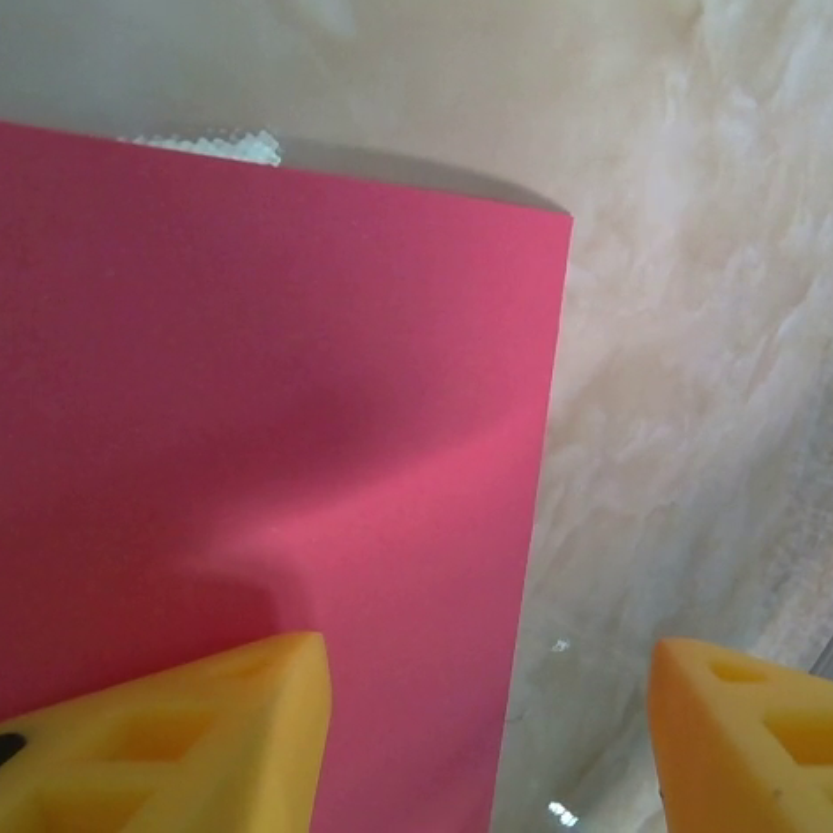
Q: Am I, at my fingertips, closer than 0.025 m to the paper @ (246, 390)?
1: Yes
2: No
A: 2
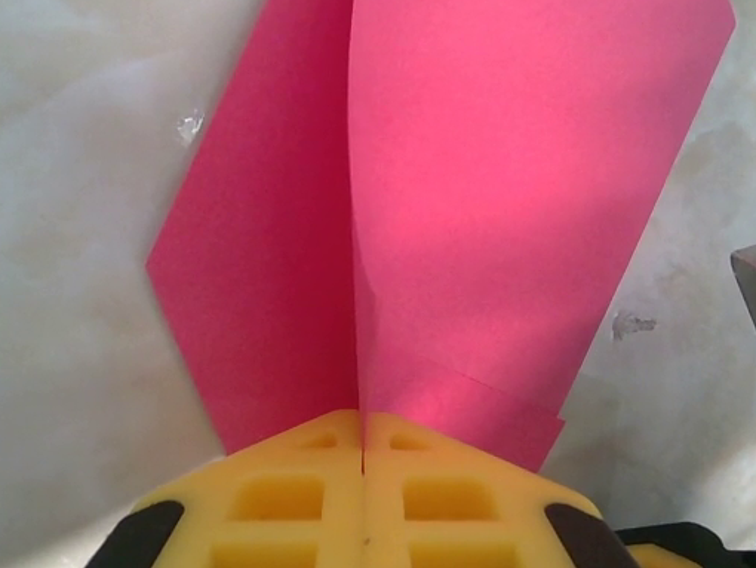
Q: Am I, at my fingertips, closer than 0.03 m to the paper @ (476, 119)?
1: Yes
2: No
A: 2
